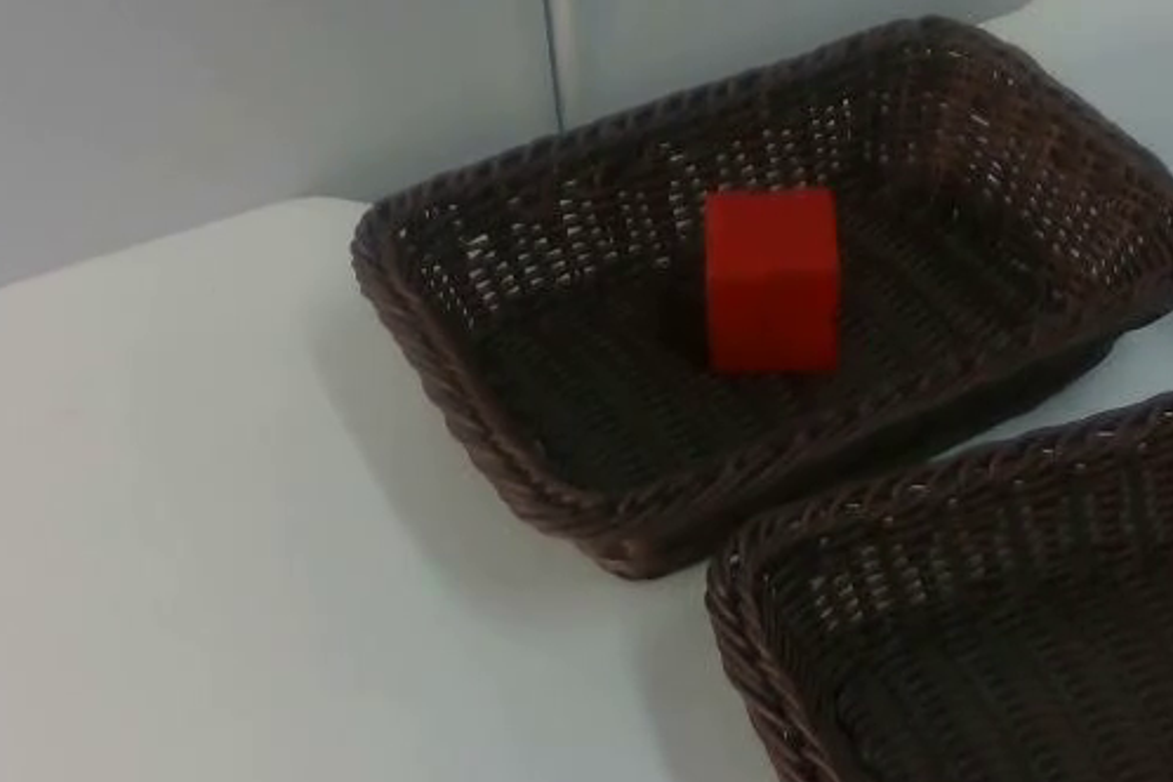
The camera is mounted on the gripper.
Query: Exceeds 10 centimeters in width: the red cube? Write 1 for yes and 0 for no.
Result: 0
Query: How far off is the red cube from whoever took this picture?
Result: Around 52.5 centimeters.
